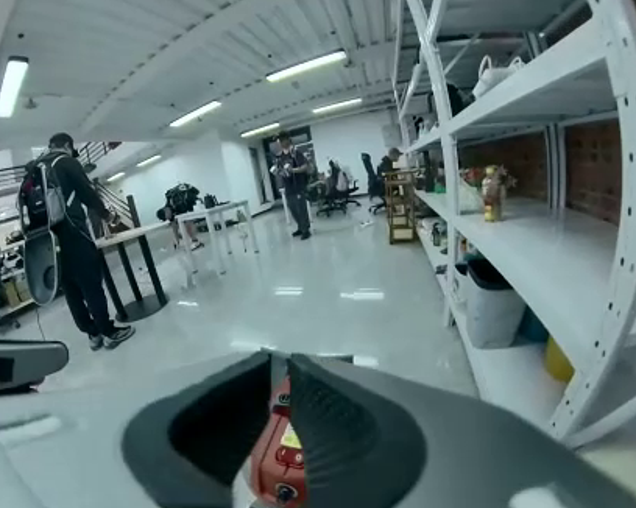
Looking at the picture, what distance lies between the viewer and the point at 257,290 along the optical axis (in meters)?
2.067

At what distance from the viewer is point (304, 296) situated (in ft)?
6.039

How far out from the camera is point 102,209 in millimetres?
1274

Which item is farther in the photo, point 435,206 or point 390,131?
point 390,131

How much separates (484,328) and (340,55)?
3568mm

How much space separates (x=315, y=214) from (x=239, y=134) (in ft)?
9.181

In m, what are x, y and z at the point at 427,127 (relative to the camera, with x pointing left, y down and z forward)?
(-0.989, -1.084, 1.831)

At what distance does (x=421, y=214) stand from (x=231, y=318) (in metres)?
2.319

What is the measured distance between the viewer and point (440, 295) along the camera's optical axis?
154.7cm

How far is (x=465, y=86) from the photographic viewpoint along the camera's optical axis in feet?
4.967

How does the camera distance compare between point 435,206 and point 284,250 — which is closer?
point 435,206

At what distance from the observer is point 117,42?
4.623 feet

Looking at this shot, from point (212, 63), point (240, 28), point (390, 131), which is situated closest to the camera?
point (240, 28)

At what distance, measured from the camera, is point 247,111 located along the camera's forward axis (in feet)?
16.011

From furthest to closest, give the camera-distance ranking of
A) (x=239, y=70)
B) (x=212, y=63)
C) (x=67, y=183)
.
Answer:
(x=239, y=70) > (x=212, y=63) > (x=67, y=183)

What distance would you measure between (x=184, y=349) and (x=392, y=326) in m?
1.285

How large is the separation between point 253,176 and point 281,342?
503.8 centimetres

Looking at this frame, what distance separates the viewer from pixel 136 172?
495.3 cm

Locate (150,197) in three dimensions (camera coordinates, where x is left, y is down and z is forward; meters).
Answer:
(4.372, -1.472, 5.097)

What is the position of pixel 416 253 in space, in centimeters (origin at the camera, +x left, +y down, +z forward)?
(-99.9, -0.1, 232.6)

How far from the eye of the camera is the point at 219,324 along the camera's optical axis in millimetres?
1578

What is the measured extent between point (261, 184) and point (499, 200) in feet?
17.906

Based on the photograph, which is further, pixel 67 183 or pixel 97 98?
pixel 97 98
